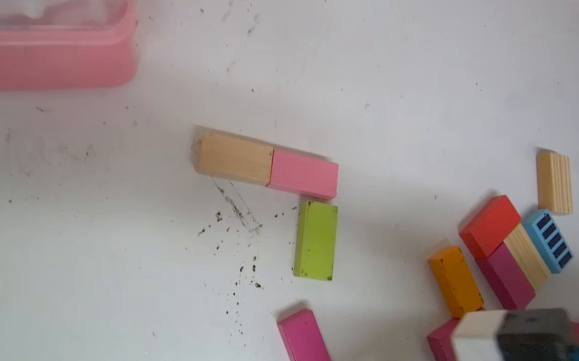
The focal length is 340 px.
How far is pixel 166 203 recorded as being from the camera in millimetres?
263

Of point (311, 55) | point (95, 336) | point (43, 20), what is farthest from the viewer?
point (311, 55)

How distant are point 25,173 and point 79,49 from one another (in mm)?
97

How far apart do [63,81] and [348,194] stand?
0.243m

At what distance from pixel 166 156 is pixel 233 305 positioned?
124 millimetres

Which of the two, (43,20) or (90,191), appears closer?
(43,20)

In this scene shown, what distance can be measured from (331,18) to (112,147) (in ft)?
0.765

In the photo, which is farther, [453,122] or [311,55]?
[453,122]

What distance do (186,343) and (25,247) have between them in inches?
5.24

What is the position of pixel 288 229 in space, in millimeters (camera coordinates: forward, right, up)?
(292, -2, -41)

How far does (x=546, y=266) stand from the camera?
0.361 m

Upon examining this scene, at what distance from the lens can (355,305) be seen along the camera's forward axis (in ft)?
0.974

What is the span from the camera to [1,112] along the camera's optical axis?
239 mm

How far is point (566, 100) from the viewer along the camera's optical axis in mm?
442

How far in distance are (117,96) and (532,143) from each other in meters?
0.424

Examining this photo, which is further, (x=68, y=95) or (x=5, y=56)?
(x=68, y=95)

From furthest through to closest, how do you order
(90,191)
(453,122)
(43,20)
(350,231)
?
1. (453,122)
2. (350,231)
3. (90,191)
4. (43,20)

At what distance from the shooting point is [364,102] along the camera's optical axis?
0.346 meters

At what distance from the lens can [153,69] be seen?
0.285 metres

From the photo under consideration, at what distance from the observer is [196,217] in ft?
0.878

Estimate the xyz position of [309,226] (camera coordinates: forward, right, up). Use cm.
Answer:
(28.4, 1.5, -3.7)

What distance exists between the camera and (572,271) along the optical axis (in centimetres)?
39.0

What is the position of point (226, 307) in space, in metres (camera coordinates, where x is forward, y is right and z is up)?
(0.259, -0.051, -0.096)
